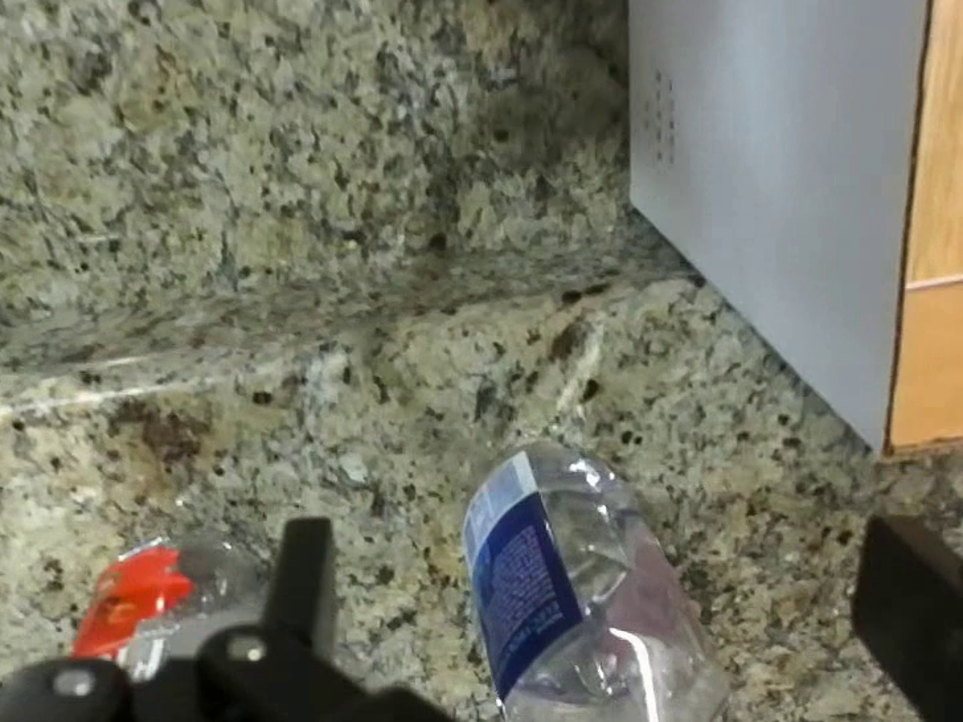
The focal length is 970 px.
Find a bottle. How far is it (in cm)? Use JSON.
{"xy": [601, 656], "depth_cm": 29.1}
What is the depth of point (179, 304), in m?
0.46
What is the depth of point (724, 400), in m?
0.40
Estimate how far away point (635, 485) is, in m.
0.41
